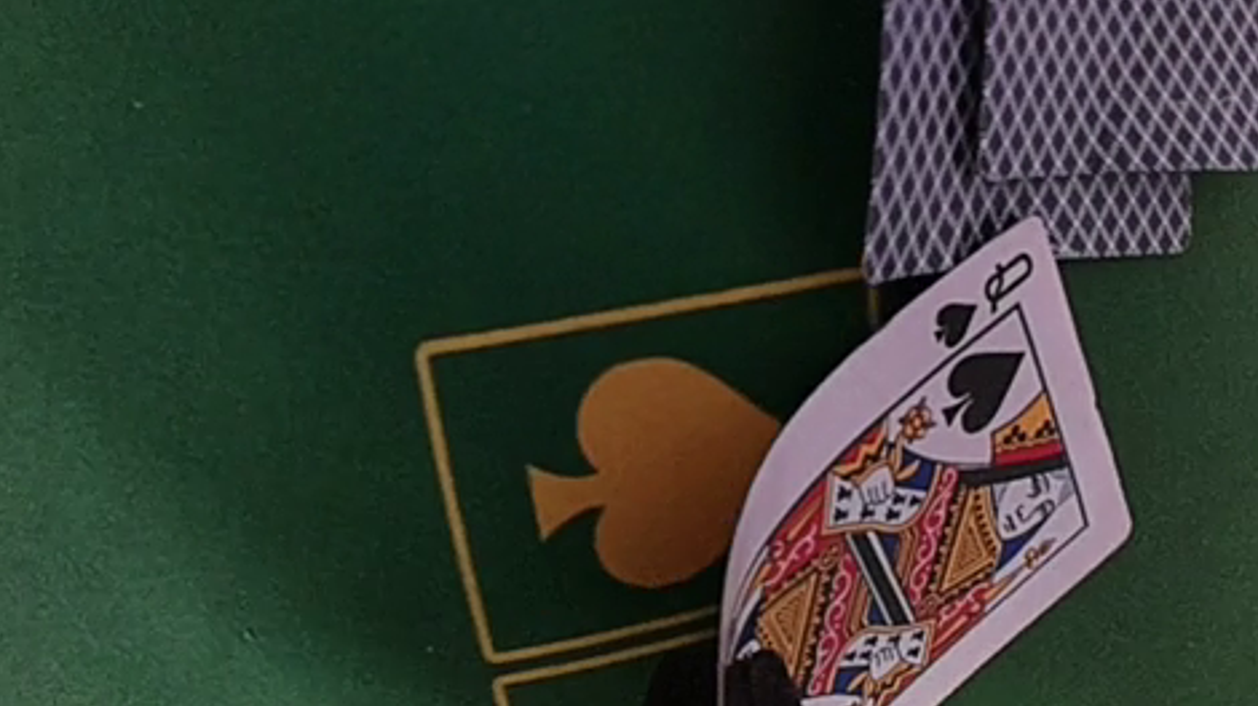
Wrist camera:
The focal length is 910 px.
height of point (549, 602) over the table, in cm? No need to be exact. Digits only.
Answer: 0
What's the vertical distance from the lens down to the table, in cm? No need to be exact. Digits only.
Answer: 10
